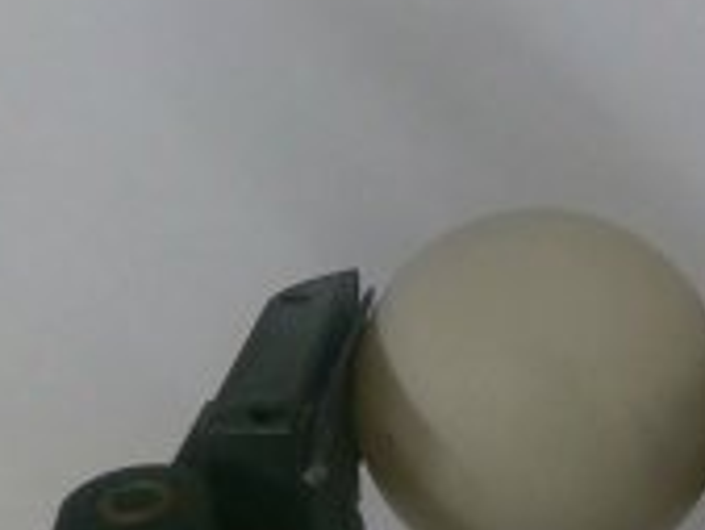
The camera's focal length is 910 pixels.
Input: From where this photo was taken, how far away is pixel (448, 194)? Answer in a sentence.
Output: Pixel (448, 194) lies at roughly 25.6 centimeters from the camera.
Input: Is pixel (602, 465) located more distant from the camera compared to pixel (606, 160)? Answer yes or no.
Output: No
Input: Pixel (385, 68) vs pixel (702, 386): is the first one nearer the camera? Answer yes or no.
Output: No
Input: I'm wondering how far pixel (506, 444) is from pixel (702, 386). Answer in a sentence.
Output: The real-world distance between pixel (702, 386) and pixel (506, 444) is approximately 2.1 centimeters.
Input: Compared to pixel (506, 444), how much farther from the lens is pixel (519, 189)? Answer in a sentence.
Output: The difference in camera distance, pixel (519, 189) minus pixel (506, 444), is 17.3 centimeters.
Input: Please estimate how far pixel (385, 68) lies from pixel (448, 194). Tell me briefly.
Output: Straight-line distance, pixel (385, 68) to pixel (448, 194): 4.2 centimeters.
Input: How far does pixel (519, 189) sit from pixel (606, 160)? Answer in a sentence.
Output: Between pixel (606, 160) and pixel (519, 189), the distance is 2.7 centimeters.
